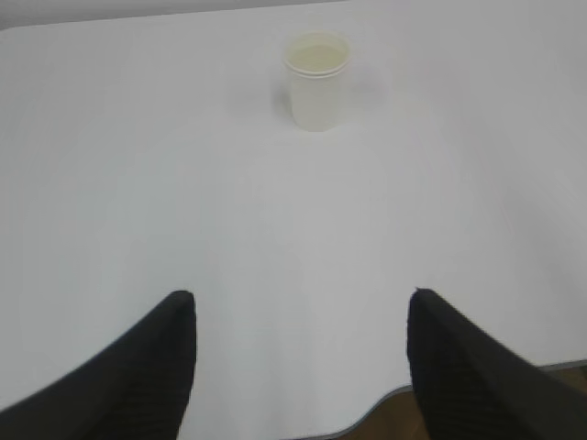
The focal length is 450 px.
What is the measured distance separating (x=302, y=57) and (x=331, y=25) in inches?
7.15

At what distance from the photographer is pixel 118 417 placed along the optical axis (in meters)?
0.08

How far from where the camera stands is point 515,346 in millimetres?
326

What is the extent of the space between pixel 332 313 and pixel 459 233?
135 millimetres

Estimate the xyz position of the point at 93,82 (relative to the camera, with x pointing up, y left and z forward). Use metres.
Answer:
(0.143, 0.232, 0.527)

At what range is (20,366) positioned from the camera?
0.32 metres

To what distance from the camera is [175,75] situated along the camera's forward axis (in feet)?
1.75

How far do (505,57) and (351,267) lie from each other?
36.0 cm

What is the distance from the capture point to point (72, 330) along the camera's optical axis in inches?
13.31

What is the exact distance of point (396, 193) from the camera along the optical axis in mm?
417

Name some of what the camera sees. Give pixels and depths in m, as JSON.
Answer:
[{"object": "paper cup", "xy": [318, 80], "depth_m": 0.415}]

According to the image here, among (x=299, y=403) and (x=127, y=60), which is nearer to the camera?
(x=299, y=403)

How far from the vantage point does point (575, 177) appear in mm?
428

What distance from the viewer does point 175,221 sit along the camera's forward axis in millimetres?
400

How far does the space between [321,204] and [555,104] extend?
0.29 m

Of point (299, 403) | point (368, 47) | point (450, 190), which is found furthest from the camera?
point (368, 47)

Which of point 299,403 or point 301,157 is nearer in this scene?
point 299,403

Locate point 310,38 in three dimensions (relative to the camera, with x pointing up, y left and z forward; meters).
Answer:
(0.166, -0.017, 0.449)
